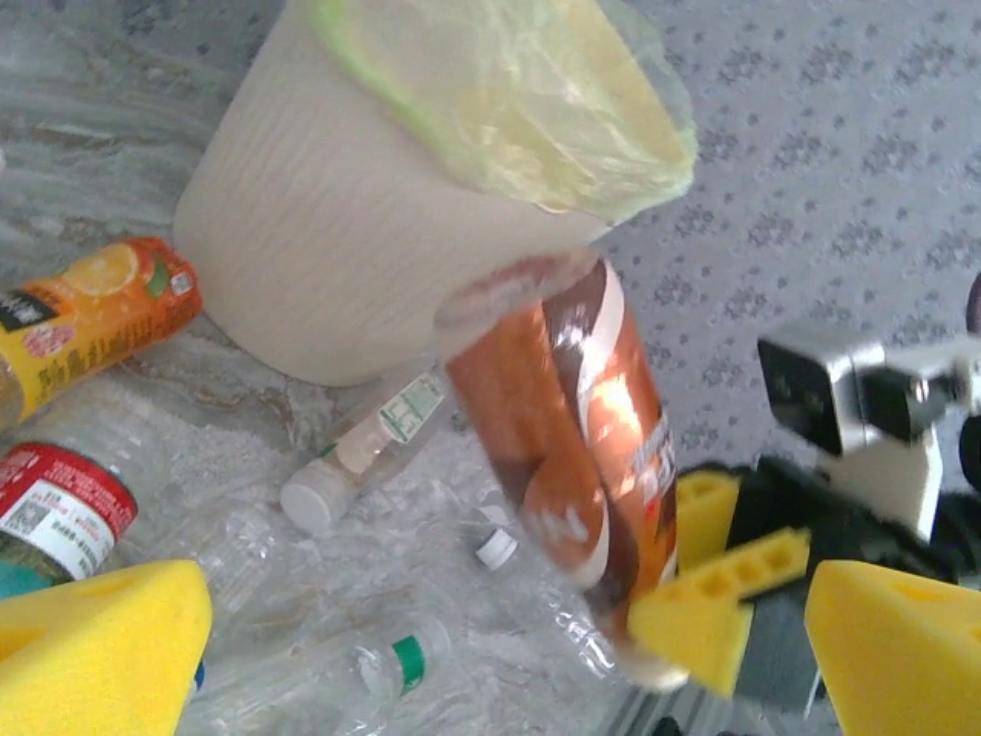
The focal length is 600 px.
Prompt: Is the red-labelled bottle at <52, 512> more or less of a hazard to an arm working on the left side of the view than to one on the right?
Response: more

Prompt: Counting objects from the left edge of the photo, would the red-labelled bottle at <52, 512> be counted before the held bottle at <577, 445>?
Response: yes

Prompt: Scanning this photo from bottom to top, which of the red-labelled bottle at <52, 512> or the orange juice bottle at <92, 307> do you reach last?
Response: the orange juice bottle

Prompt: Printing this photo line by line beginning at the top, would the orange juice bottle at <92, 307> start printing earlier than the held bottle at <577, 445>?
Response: yes

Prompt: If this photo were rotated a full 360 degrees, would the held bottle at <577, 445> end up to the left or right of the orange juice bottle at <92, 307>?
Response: right

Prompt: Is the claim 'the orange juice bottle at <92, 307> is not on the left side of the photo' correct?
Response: no

